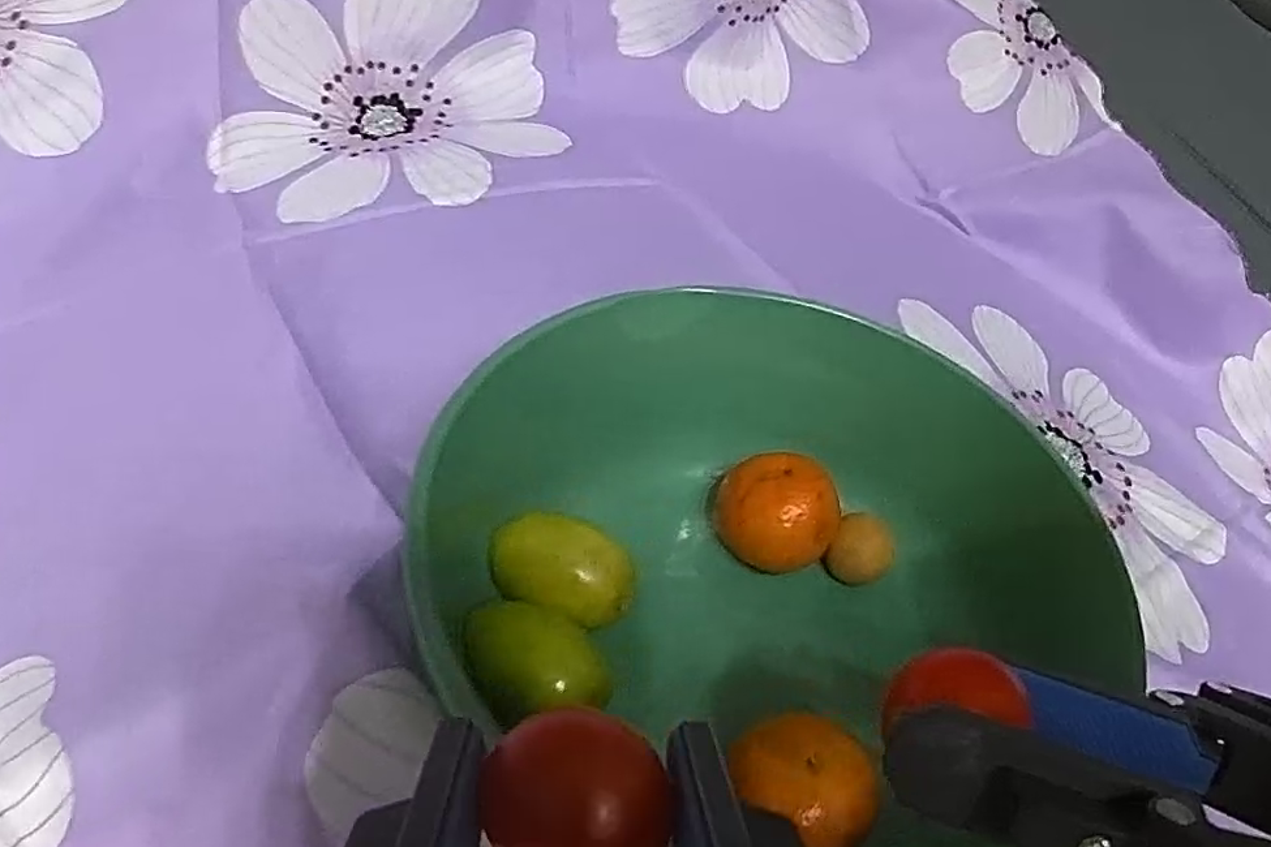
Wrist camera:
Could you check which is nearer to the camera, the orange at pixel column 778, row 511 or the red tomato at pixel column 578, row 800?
red tomato
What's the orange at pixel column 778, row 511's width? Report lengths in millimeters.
44
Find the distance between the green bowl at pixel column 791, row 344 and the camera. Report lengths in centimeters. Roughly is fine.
27
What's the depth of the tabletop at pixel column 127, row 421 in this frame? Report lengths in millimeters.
281
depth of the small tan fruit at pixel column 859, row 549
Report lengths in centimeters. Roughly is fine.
27
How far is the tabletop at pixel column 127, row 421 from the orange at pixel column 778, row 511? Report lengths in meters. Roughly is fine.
0.25
